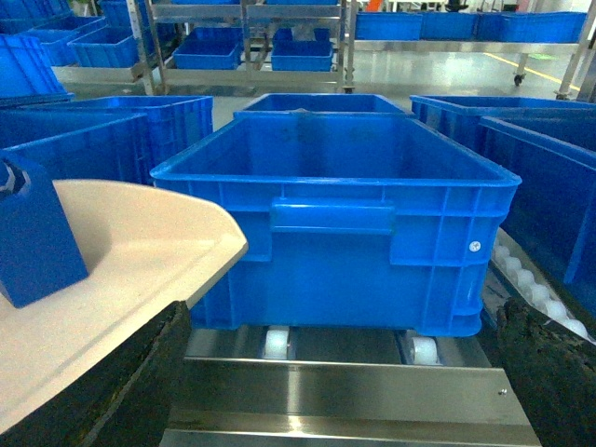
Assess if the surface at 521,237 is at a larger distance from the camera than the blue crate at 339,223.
Yes.
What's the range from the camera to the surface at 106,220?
29.6 centimeters.
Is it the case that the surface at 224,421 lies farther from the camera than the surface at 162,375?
Yes.
